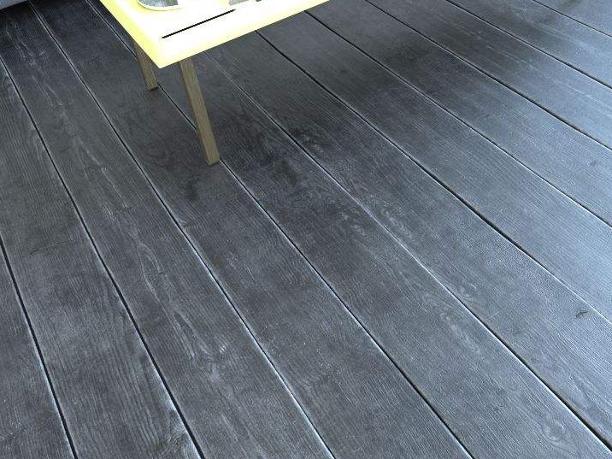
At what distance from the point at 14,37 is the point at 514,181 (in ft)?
5.67

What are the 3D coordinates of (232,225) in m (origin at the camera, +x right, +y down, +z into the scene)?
(-0.16, -0.01, 1.62)

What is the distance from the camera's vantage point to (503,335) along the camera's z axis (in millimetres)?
1320

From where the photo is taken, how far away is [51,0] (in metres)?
2.62

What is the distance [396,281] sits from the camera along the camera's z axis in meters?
1.44

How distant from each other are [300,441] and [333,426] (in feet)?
0.19

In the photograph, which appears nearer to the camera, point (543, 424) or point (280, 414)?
point (543, 424)

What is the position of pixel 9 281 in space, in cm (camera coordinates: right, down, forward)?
(-62, 11, 160)

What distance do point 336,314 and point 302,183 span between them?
0.39 meters

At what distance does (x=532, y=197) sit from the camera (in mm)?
1548

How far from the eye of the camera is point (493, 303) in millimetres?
1371

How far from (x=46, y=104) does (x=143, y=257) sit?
29.6 inches

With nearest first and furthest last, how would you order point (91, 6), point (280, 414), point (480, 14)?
1. point (280, 414)
2. point (480, 14)
3. point (91, 6)

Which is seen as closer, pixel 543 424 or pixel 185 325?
pixel 543 424

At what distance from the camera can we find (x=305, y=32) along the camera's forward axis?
85.9 inches

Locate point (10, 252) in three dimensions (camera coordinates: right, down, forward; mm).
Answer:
(-643, 48, 1666)

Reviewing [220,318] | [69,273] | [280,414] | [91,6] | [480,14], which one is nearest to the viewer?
[280,414]

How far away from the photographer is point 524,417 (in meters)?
1.20

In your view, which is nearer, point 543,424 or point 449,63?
point 543,424

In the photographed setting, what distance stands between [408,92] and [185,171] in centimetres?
59

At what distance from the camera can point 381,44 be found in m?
2.06

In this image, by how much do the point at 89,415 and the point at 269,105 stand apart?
2.99 ft

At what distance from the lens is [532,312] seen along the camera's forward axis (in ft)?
4.40
